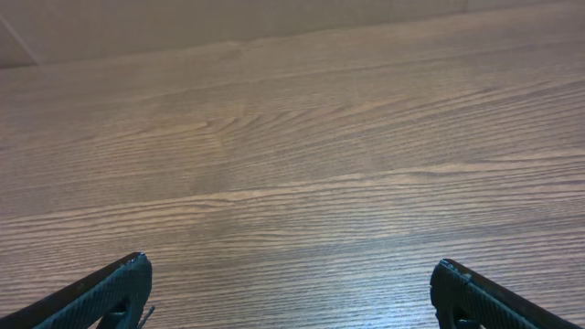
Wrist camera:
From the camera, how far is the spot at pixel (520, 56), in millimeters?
426

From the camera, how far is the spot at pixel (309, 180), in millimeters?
294

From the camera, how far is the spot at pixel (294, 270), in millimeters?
229

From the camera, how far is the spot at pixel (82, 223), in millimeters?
281

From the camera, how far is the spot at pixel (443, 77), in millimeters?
403

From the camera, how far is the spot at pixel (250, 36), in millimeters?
553

